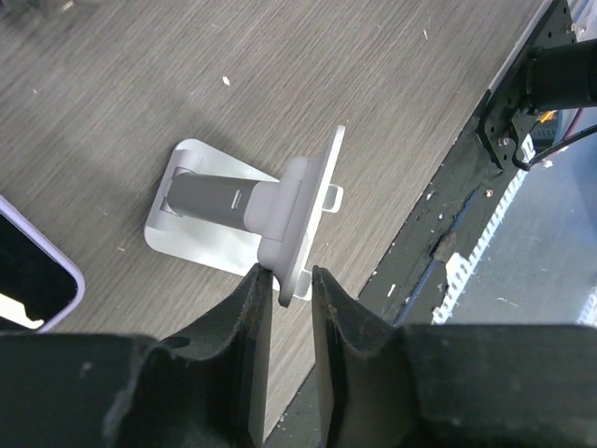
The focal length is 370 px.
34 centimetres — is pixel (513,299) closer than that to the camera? nope
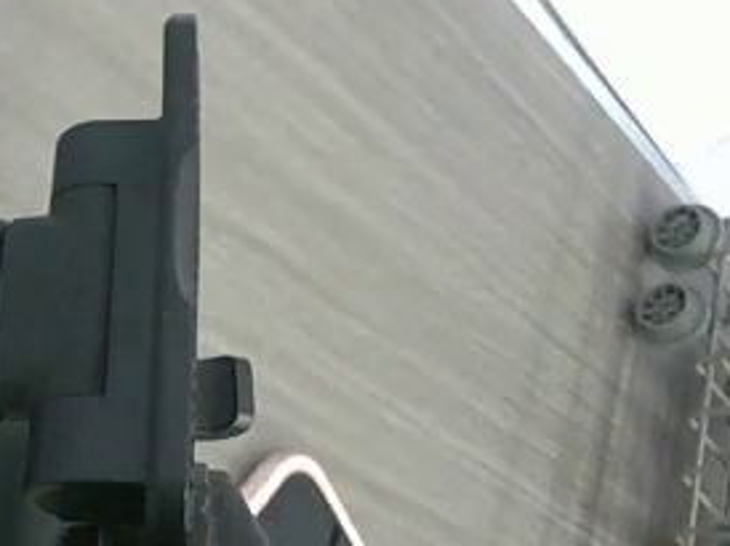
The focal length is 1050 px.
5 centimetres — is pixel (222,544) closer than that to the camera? nope
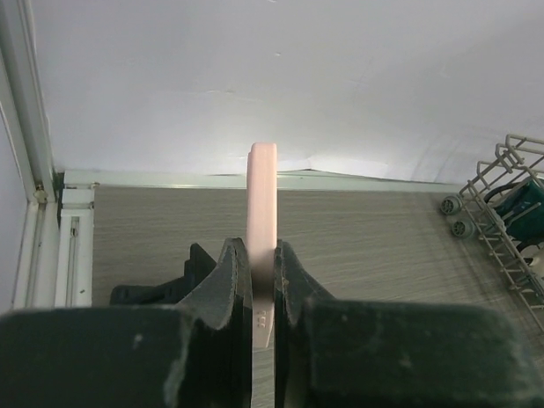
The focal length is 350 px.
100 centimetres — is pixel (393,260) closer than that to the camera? yep
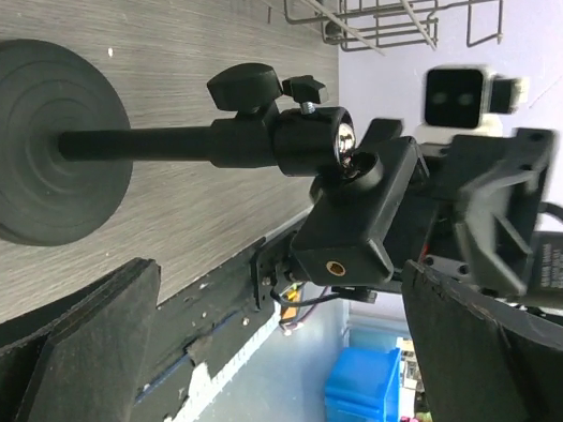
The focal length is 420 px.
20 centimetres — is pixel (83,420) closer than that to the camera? yep
